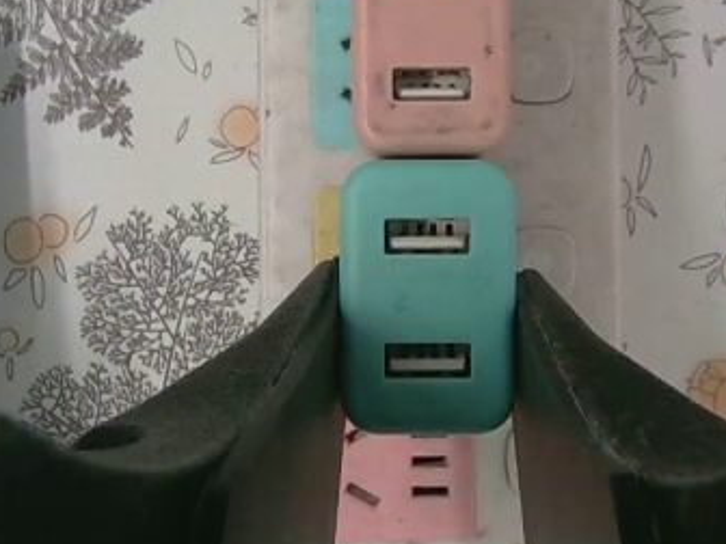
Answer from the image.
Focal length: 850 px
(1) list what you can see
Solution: A teal block with USB-style ports, a pink block with a similar port, a pale strip with colored sections, dark gripper fingers and a plant-patterned surface.
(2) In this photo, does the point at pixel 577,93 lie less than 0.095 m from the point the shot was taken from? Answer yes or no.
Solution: No
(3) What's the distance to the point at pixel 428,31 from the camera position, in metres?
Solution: 0.130
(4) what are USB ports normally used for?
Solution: They're used to charge devices or connect them for data.
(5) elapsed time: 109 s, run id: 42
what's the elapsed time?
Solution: The elapsed time is 109 s.
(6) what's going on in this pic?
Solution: Dark gripper fingers are on either side of a teal block with two USB-style ports, above a pale strip with colored sections on a surface printed with plants and orange fruit.
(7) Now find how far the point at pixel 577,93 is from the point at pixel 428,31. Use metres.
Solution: 0.058
